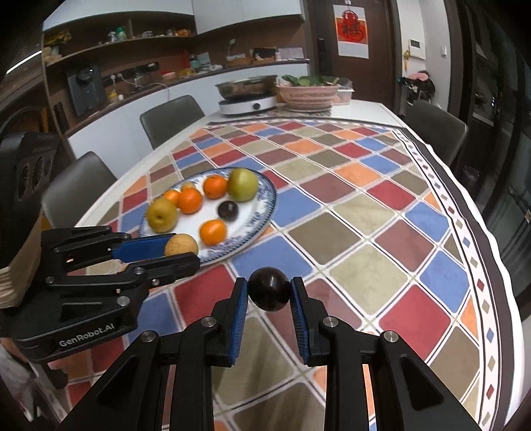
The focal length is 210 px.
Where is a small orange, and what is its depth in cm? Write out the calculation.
Pixel: (212, 231)
Edges: (201, 238), (226, 225)
Size in the image = √((226 − 201)² + (238 − 225)²) = 28 px
Physical size ≈ 3.3 cm
Depth = focal length × physical size / size in the image = 210 × 3.3 / 28 = 24.8 cm
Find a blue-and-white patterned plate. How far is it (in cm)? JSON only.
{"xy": [255, 213], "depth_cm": 26.8}
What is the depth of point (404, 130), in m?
0.513
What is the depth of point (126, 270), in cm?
9.7
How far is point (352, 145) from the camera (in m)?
0.420
